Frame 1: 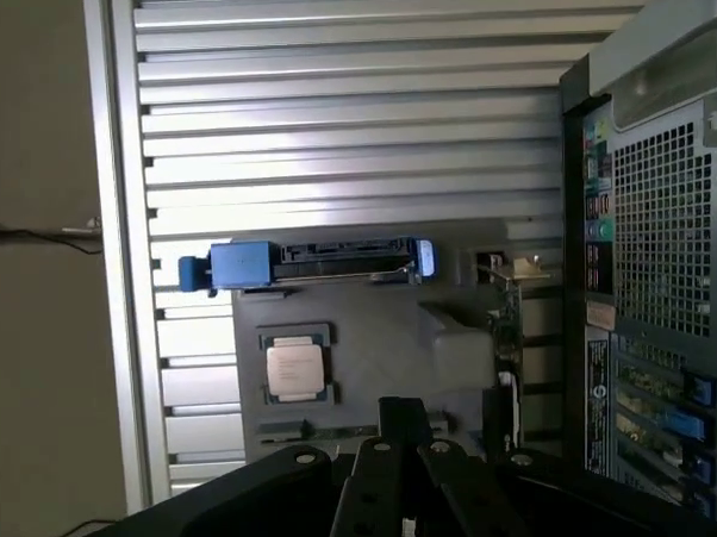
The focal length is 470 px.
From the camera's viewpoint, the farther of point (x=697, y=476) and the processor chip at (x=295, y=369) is the processor chip at (x=295, y=369).
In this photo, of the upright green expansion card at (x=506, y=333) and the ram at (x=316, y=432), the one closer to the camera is the upright green expansion card.
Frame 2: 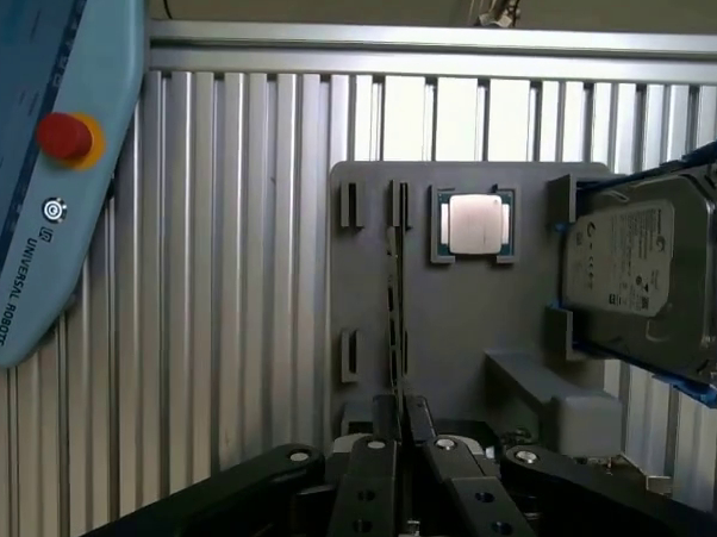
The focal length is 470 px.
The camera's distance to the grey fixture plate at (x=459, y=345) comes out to 35.3 centimetres.
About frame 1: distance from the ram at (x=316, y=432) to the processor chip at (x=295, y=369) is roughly 5.6 centimetres
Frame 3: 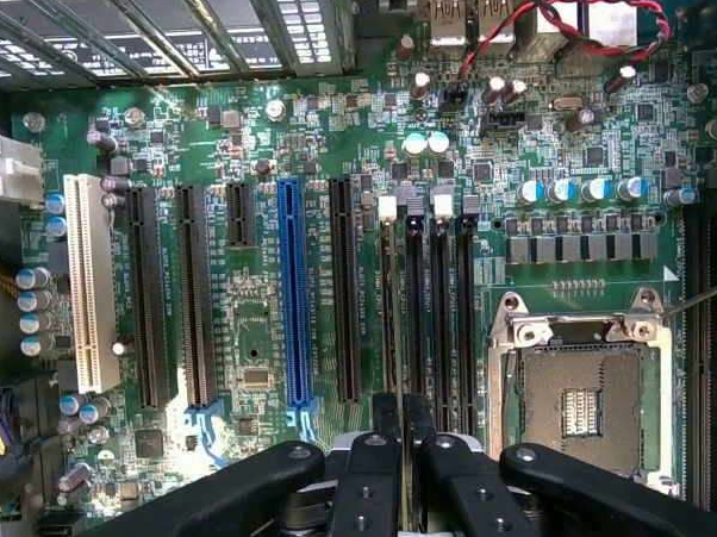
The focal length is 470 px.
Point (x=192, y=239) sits 18.7 centimetres from the camera.
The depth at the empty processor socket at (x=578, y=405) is 19.2 centimetres.
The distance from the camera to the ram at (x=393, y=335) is 19.0 centimetres.
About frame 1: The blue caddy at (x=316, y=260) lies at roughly 21.8 centimetres from the camera.
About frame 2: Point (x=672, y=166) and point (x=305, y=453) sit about 22.8 centimetres from each other.
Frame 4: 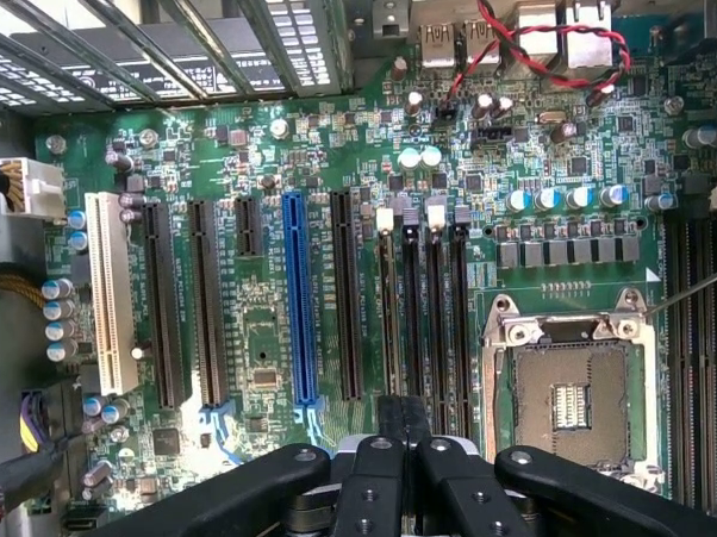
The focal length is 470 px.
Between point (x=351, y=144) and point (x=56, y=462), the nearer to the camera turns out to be point (x=56, y=462).
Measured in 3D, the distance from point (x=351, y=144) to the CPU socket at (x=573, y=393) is 14.7 centimetres.
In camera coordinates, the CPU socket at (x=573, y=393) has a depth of 20.4 centimetres.
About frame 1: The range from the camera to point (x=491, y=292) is 36.7 centimetres.
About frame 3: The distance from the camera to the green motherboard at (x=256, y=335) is 19.7 centimetres.
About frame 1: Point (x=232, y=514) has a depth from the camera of 8.6 centimetres.
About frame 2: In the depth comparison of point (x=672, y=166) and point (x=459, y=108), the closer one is point (x=672, y=166).
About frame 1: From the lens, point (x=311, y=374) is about 35.4 centimetres away.
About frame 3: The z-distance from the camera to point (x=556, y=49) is 17.7 centimetres.
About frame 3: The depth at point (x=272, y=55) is 18.1 centimetres.
